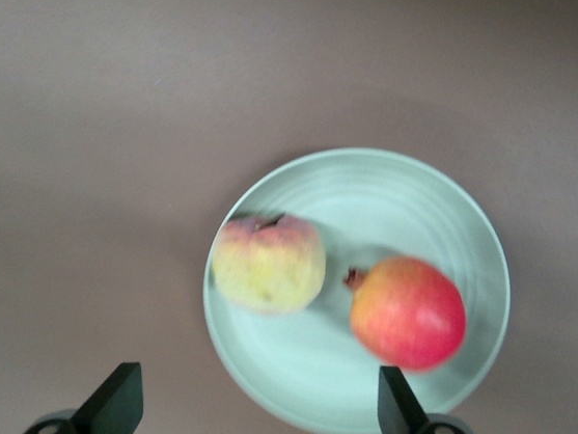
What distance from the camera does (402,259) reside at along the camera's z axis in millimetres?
273

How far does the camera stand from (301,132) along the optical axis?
0.307m

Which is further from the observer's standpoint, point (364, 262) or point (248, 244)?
point (364, 262)

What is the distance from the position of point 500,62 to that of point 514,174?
0.263ft

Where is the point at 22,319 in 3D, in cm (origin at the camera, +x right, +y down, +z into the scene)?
(-24.5, 9.4, 36.4)

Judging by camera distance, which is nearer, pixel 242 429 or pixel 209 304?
pixel 209 304

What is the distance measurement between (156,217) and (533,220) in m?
0.294

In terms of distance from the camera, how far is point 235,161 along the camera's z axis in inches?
12.46

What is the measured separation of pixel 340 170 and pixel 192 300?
165 mm

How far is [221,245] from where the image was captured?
0.886 ft

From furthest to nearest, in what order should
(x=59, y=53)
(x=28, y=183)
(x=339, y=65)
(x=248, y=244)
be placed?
(x=28, y=183), (x=59, y=53), (x=339, y=65), (x=248, y=244)

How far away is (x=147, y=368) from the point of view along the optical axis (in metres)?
0.356

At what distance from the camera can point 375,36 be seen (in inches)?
11.45

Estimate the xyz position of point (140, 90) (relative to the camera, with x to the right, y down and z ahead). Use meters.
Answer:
(-0.117, -0.099, 0.317)

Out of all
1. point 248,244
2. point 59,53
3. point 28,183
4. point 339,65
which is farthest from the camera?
point 28,183

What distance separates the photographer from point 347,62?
29.6 cm

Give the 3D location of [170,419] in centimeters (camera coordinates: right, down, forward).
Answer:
(-10.9, 18.7, 36.2)

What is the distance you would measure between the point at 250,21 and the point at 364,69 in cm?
9.1

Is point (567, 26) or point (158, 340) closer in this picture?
point (567, 26)

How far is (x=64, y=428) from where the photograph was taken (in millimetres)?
106

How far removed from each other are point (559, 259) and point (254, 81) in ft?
0.873

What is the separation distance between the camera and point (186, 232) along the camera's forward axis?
1.085ft

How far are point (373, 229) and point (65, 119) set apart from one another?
0.863 ft
